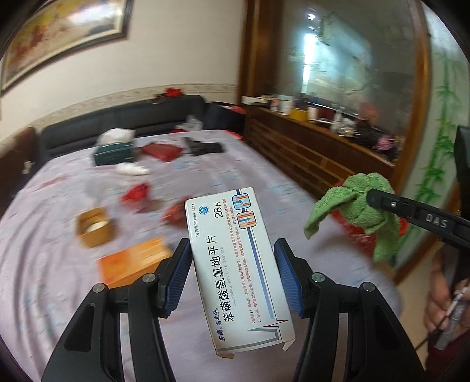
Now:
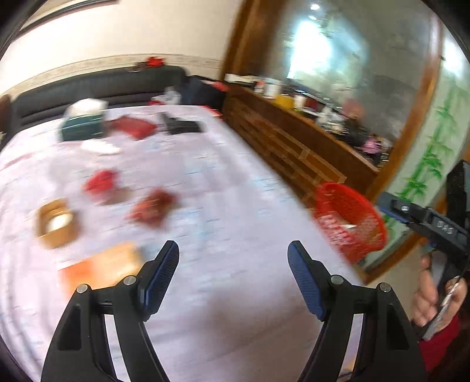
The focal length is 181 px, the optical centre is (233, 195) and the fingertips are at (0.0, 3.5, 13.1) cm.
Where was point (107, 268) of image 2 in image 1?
[141, 256]
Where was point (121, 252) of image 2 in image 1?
[154, 244]
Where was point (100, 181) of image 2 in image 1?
[133, 194]
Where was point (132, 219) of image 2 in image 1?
[163, 222]
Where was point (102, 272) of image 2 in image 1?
[137, 260]
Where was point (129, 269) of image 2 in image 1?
[161, 256]
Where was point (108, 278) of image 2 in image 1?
[141, 264]
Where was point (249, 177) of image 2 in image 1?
[268, 185]
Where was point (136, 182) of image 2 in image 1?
[167, 195]
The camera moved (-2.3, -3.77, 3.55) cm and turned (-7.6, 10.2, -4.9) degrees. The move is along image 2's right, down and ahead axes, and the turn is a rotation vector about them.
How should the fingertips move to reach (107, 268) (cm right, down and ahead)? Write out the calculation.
Match in image 1: (141, 256)
Lens distortion: too large to triangulate
Estimated depth ≈ 14.7 cm
Right of the camera ≈ -13.5 cm
Down from the camera ≈ 7.8 cm
Offset = (right, down, depth) - fingertips = (-13.5, 7.8, 14.7) - (0.0, 3.5, 13.1) = (-13.5, 4.3, 1.6) cm
Is that point where the fingertips would close? no
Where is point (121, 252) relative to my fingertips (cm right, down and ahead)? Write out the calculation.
Match in image 1: (154, 244)
Lens distortion: too large to triangulate
Estimated depth ≈ 16.8 cm
Right of the camera ≈ -12.6 cm
Down from the camera ≈ 6.4 cm
Offset = (right, down, depth) - fingertips = (-12.6, 6.4, 16.8) - (0.0, 3.5, 13.1) = (-12.6, 2.9, 3.7) cm
Is that point where the fingertips would close? no
